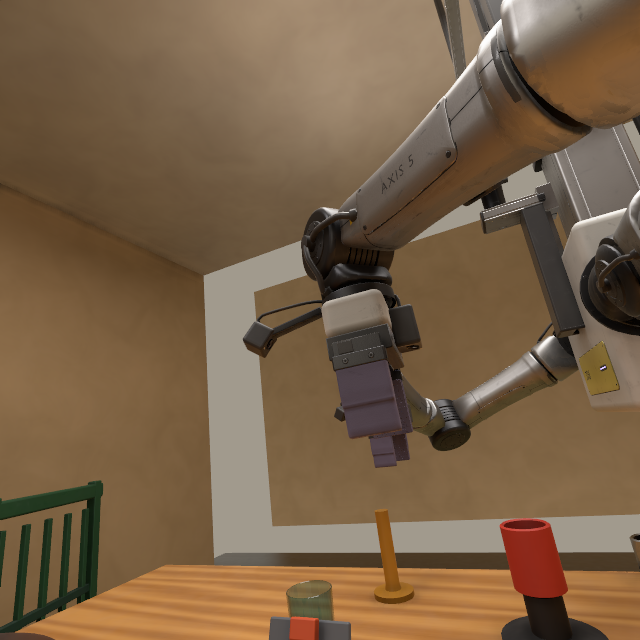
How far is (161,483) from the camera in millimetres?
3225

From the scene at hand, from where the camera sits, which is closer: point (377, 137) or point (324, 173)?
point (377, 137)

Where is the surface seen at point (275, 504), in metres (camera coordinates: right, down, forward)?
(-0.603, 2.501, 5.136)

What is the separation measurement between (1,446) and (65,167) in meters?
1.83

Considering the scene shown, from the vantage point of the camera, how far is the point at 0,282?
2.48 metres

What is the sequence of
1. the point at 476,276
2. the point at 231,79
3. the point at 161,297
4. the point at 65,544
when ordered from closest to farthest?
the point at 65,544 < the point at 231,79 < the point at 161,297 < the point at 476,276

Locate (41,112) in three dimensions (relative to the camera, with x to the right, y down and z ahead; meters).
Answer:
(-1.585, -1.181, 2.156)

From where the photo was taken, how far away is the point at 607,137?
2.102 ft

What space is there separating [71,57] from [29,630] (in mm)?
2335

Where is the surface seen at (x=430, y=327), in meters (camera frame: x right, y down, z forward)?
(1.386, 0.094, 4.752)

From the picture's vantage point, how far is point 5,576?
7.067ft

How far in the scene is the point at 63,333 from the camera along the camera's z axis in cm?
277.7

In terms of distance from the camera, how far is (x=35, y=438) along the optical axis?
2.45 metres

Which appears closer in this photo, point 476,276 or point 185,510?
point 185,510

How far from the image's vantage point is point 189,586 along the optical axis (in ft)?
2.69

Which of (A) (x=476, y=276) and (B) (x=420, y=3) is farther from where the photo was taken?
(A) (x=476, y=276)

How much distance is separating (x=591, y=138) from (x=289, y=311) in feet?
16.89

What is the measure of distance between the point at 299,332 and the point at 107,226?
293.1 cm

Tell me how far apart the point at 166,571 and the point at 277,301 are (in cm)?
499.1

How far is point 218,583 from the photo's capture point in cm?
81.5

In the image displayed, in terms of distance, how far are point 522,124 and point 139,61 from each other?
2.39m

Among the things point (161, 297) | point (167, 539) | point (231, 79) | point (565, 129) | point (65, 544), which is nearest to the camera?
point (565, 129)

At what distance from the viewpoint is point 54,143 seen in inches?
93.31
